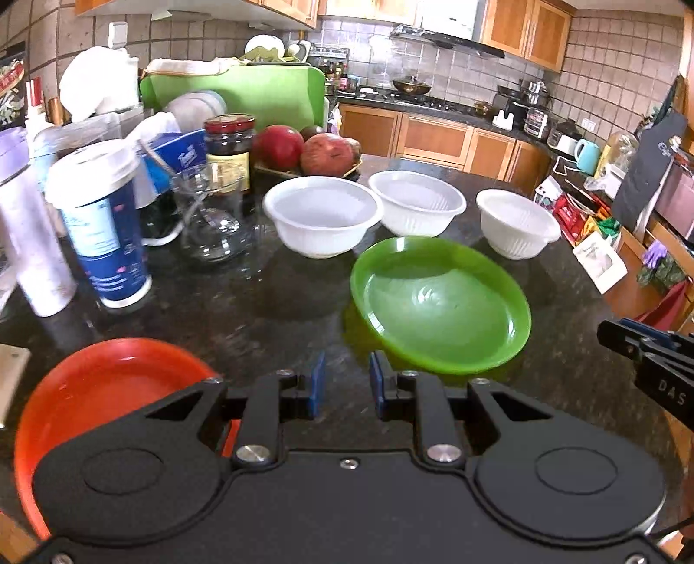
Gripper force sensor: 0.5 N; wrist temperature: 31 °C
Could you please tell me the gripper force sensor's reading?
0.5 N
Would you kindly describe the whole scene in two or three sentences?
A dark, shiny counter in a kitchen holds colourful round dishes, white bowls, a cup, a jar and some reddish fruit. A black two-fingered gripper reaches in from the bottom, and part of another device is visible at the right. Behind the counter are wooden cabinets, tiled walls and a stove with a pan on it.
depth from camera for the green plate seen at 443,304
32.3 centimeters.
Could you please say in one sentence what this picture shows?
A black robot gripper is held over a dark kitchen counter with plates, bowls, cups and jars on it.
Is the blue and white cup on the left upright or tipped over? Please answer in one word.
Upright
